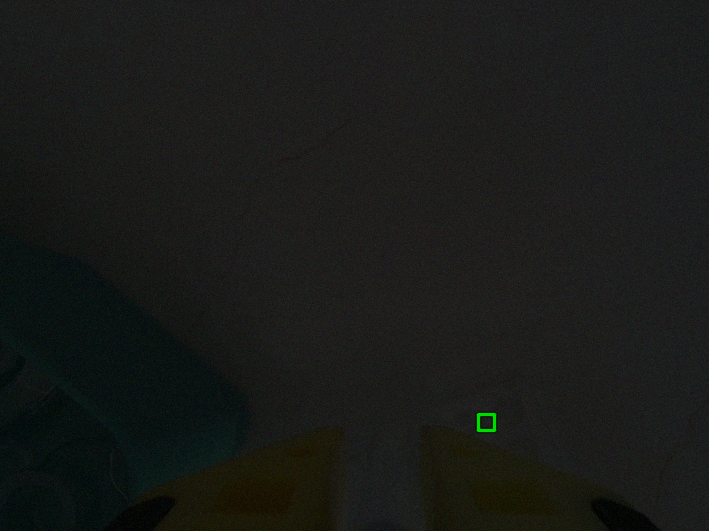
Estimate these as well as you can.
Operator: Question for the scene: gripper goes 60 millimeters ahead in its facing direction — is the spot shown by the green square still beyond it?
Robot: Yes
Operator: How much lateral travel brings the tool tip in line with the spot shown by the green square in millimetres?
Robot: 54 millimeters right
